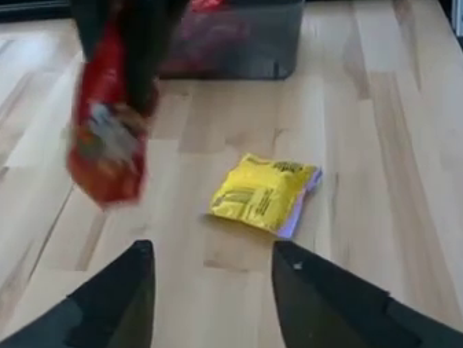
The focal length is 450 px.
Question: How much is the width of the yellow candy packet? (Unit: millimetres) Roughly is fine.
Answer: roughly 67 mm

